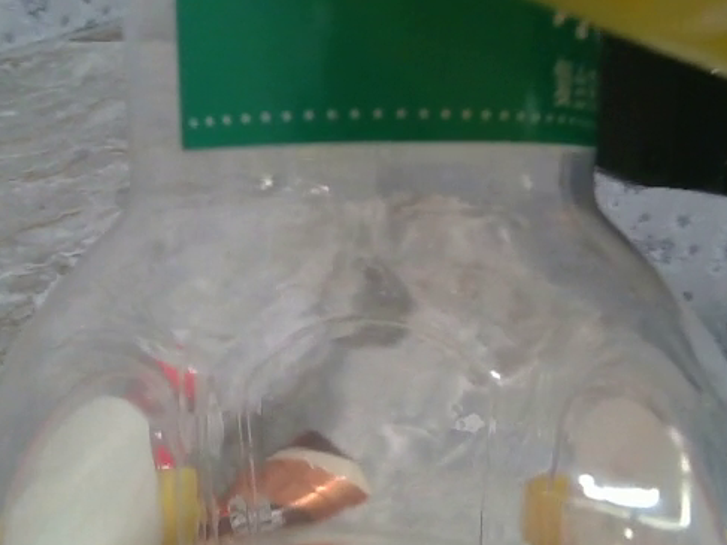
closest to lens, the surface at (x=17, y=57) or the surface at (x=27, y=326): the surface at (x=27, y=326)
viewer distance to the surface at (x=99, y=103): 505 mm
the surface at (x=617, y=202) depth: 595 mm
